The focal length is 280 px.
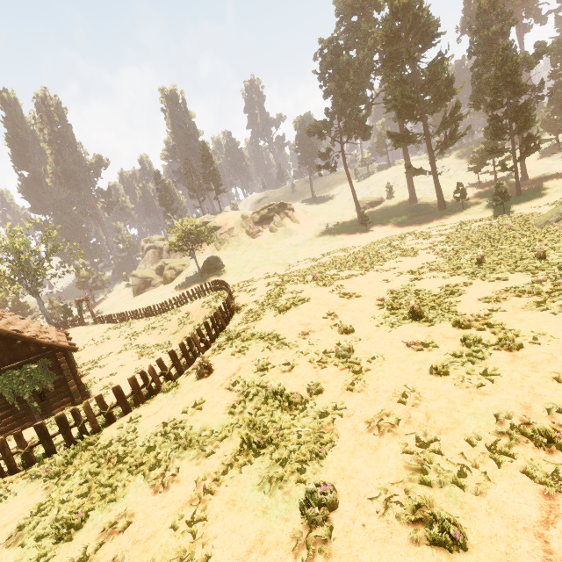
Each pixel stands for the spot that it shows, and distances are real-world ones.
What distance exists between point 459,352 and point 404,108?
4039cm

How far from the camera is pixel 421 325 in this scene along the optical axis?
35.9 ft

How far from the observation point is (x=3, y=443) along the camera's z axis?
923cm

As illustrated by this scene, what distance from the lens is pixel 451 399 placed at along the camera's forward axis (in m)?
6.90

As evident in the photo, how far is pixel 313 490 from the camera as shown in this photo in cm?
537

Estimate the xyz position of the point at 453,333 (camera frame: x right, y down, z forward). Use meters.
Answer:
(6.00, 1.82, 9.77)

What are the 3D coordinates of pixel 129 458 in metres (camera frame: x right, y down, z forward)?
(-4.29, 5.04, 7.96)

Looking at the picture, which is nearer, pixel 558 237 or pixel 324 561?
pixel 324 561

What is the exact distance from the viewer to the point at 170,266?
58188mm

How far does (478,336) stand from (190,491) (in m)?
9.10

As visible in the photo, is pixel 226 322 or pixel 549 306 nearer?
pixel 549 306

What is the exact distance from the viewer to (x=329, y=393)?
8.59m

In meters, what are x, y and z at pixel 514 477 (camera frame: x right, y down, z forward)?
(4.02, 3.39, 4.85)

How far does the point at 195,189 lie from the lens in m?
74.4

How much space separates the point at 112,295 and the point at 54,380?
61835 millimetres

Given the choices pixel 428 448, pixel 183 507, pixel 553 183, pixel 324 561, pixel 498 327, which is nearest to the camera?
pixel 324 561

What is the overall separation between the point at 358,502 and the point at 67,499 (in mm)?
7428

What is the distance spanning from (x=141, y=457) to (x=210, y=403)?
92.6 inches

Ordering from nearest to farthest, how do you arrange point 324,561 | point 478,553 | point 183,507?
point 478,553 → point 324,561 → point 183,507

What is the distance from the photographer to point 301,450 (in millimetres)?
6777

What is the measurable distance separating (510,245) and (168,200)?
246ft

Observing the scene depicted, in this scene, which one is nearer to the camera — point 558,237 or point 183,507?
point 183,507

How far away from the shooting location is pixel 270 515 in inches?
216
